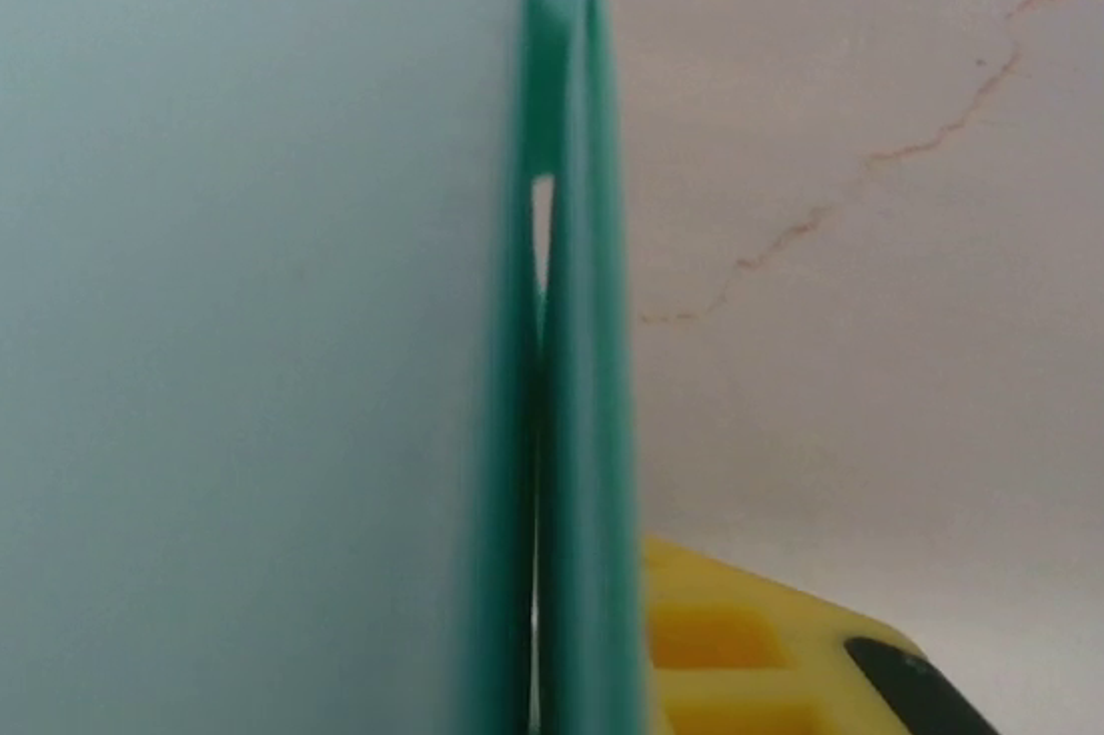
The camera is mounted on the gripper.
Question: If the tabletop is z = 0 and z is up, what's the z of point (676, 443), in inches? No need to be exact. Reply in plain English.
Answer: Its height is 0 inches.

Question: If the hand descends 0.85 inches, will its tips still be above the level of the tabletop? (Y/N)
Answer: Y

